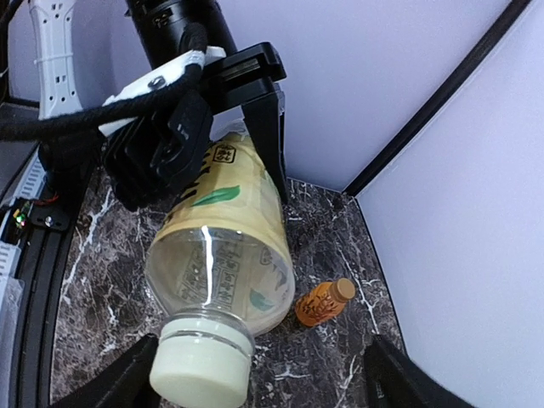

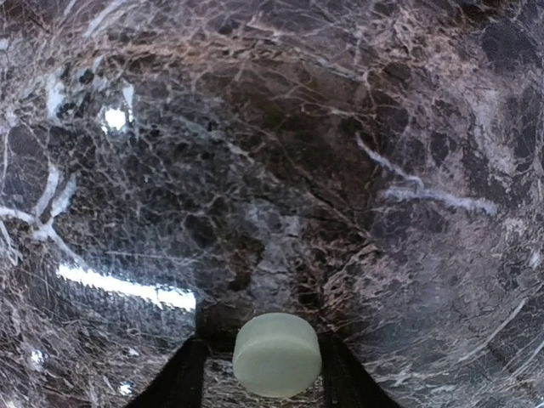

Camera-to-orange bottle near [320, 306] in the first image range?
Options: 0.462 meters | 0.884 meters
0.462 meters
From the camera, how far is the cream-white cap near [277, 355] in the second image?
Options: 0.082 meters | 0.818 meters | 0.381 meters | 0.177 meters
0.082 meters
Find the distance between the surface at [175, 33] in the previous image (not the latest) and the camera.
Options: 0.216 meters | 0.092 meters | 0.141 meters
0.141 meters
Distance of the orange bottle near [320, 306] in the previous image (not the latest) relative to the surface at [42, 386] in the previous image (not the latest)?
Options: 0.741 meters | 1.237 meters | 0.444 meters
0.444 meters
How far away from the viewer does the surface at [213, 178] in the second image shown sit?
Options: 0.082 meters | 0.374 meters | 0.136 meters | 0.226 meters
0.082 meters
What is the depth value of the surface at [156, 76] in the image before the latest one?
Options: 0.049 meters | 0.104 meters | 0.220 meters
0.104 meters
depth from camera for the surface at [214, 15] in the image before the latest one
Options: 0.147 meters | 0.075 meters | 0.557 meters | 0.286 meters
0.147 meters
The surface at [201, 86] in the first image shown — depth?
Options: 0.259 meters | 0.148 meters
0.148 meters
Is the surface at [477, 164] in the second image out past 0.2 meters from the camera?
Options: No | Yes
No
